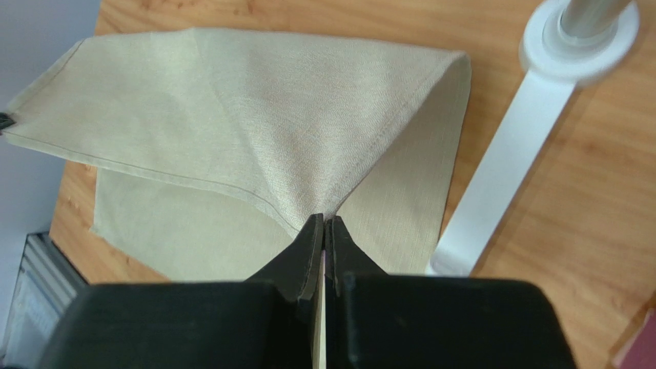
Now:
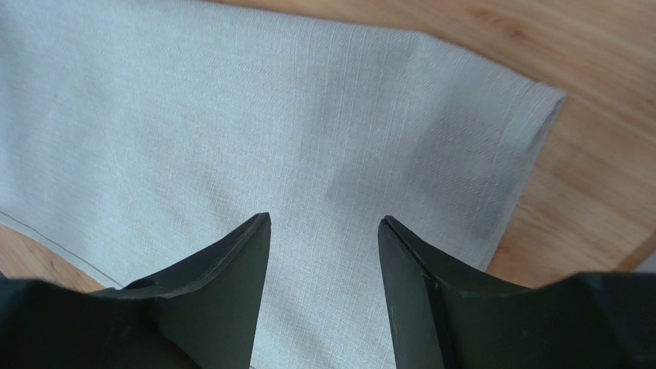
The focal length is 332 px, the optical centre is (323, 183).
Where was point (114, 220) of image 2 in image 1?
[180, 217]
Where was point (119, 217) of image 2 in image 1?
[184, 214]
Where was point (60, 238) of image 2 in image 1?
[138, 238]
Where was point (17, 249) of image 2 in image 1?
[102, 255]
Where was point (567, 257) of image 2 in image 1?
[440, 187]
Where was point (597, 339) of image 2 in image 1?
on the gripper
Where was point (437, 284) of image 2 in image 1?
on the gripper
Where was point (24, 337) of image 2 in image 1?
on the gripper
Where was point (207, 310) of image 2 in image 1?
on the gripper
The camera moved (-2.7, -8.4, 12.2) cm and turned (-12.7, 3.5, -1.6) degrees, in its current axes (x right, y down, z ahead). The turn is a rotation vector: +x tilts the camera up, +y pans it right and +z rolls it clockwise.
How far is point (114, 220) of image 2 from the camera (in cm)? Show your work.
Same point in image 1: (180, 217)
Lens distortion: small
With the camera's turn undone = (180, 217) rotated by (12.7, -3.5, 1.6) degrees = (155, 139)
Disparity in y = 139 - 220 = -81 px
Pixels from centre = 139 - 183 = -44 px
Depth = (focal length · move down - pixels from centre · move ahead) / disparity = (332 · (-8.4) - (-44) · 12.2) / (-81) = (-2788.8 - (-536.8)) / (-81) = -2252 / (-81) = 27.8 cm
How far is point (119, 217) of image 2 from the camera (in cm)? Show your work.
Same point in image 1: (184, 214)
Lens distortion: small
With the camera's turn undone = (184, 214) rotated by (12.7, -3.5, 1.6) degrees = (159, 136)
Disparity in y = 136 - 217 = -81 px
Pixels from centre = 136 - 183 = -47 px
Depth = (focal length · move down - pixels from centre · move ahead) / disparity = (332 · (-8.4) - (-47) · 12.2) / (-81) = (-2788.8 - (-573.4)) / (-81) = -2215.4 / (-81) = 27.4 cm
